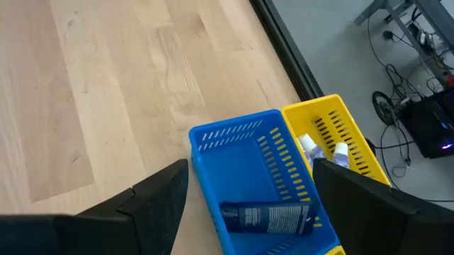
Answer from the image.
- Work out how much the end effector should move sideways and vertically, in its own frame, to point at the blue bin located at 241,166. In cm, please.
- Right 0.5 cm; down 8.4 cm.
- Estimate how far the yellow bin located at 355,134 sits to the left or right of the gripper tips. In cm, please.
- Right 15.7 cm.
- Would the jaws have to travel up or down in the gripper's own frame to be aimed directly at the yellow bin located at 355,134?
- Down.
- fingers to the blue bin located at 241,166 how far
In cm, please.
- Approx. 16.9 cm.
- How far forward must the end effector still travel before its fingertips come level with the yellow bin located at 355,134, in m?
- Approx. 0.184 m.
